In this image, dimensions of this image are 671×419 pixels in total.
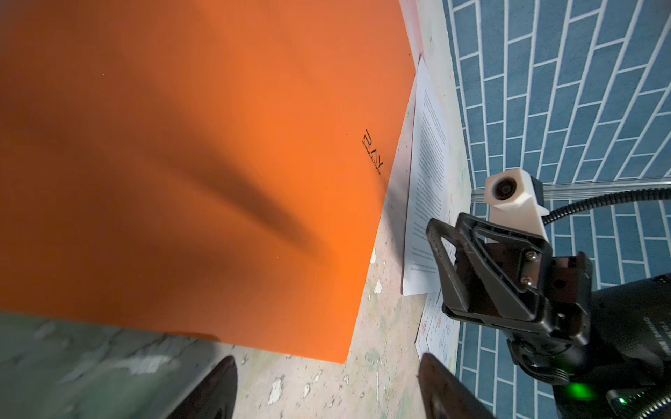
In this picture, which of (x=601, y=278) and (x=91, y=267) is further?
(x=601, y=278)

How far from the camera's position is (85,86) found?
6.6 cm

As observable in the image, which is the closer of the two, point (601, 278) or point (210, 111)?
point (210, 111)

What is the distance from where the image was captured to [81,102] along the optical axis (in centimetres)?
6.5

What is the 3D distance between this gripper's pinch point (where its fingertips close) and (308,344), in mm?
54

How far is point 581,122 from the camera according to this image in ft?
1.746

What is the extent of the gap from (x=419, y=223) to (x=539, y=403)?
0.626 meters

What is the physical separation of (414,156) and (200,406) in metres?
0.305

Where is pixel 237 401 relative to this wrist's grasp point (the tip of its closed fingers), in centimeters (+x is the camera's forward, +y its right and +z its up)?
(1.2, -4.0, -2.3)

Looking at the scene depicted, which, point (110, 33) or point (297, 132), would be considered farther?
point (297, 132)

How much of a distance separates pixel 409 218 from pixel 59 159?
0.283m

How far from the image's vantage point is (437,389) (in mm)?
76

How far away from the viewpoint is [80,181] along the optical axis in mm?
65

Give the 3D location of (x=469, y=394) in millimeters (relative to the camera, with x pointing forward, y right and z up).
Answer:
(68, 41, -45)

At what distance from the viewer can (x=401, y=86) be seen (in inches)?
9.95

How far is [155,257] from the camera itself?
7.9cm

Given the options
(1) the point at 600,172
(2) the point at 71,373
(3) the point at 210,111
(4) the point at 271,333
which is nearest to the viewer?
(2) the point at 71,373

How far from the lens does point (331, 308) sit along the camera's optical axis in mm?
162

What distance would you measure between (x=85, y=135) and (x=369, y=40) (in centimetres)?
20.1

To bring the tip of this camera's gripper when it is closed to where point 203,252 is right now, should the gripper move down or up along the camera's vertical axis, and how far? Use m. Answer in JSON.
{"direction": "up", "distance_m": 0.042}

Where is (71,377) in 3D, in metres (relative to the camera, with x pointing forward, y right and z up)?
(0.065, -0.072, -0.039)

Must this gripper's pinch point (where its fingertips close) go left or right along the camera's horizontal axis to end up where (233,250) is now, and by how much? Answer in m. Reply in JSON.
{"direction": "left", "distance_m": 0.040}

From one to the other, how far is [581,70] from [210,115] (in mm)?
688

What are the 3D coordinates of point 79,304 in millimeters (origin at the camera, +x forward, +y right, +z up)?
(65, -69, -20)

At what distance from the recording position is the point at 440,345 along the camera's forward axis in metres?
0.470

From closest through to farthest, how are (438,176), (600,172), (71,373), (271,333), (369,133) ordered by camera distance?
(71,373) → (271,333) → (369,133) → (438,176) → (600,172)

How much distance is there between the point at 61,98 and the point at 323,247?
12.1 centimetres
